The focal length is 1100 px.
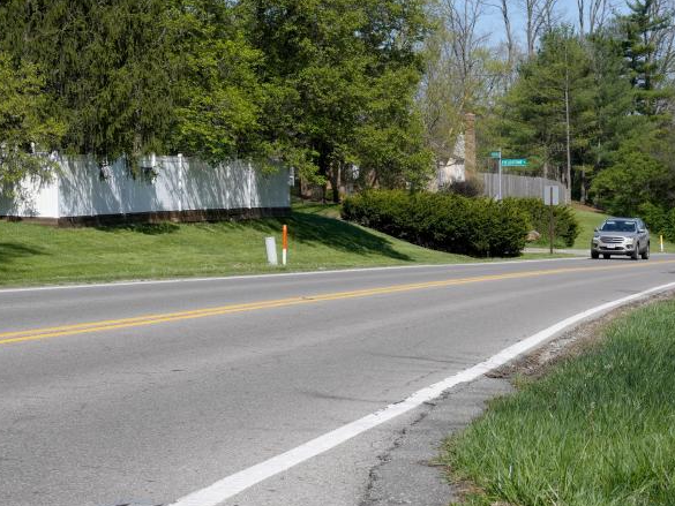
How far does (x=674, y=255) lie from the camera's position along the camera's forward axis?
177ft

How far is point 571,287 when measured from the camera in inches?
880

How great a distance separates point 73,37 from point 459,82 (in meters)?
44.0

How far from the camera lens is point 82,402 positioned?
8010 mm

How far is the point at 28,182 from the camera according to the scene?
3625 centimetres

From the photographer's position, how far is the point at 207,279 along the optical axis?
22210 mm

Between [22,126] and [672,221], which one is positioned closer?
[22,126]

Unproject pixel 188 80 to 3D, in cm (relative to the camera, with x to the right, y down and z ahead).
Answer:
(-509, -593, 3848)

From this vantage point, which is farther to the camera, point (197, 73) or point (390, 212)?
point (390, 212)

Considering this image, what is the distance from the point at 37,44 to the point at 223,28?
8021 mm

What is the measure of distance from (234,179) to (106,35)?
10.0 metres

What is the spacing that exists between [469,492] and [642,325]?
25.4 ft

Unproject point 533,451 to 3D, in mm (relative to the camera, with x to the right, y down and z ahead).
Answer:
(1017, 1030, 5637)

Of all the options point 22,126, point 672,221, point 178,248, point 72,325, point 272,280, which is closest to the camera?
point 72,325

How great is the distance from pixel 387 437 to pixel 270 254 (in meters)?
23.4

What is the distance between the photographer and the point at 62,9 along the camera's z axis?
3509cm

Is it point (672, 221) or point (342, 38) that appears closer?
point (342, 38)

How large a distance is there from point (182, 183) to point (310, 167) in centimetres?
484

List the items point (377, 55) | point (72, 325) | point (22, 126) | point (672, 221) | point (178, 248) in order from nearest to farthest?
point (72, 325) → point (22, 126) → point (178, 248) → point (377, 55) → point (672, 221)

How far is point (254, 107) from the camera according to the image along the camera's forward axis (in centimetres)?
3852

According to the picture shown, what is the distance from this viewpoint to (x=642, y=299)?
749 inches

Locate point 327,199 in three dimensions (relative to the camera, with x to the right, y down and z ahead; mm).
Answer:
(-580, -3049, 63779)

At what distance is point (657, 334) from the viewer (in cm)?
1140
